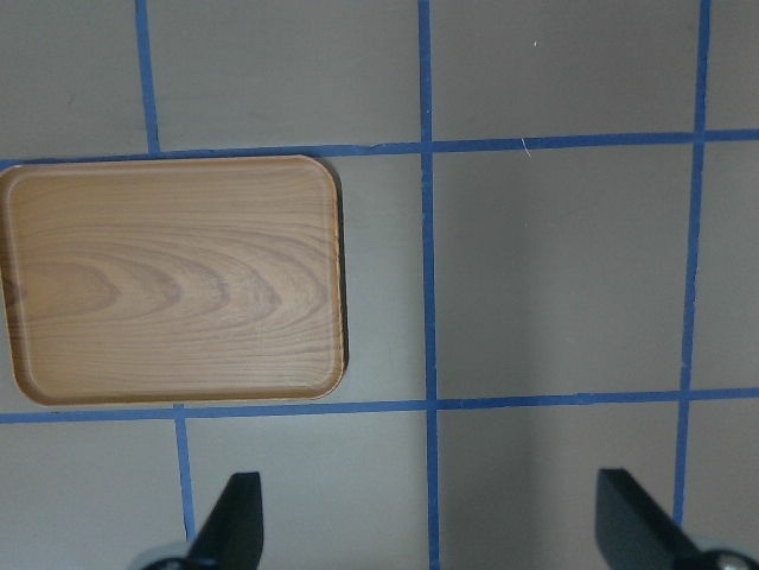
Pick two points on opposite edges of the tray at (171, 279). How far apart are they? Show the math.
True size ≈ 22.5 cm
Edge pixels: (169, 161), (176, 402)
Size in pixels = √((176 - 169)² + (402 - 161)²) = 241 px
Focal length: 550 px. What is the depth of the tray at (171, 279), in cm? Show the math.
Distance from the camera = focal length × true size / size in pixels = 550 × 22.5 / 241 = 51.3 cm
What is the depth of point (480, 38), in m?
0.472
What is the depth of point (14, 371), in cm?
51.5
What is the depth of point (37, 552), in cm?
55.0
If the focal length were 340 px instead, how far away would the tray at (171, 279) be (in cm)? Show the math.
Distance from the camera = focal length × true size / size in pixels = 340 × 22.5 / 241 = 31.7 cm
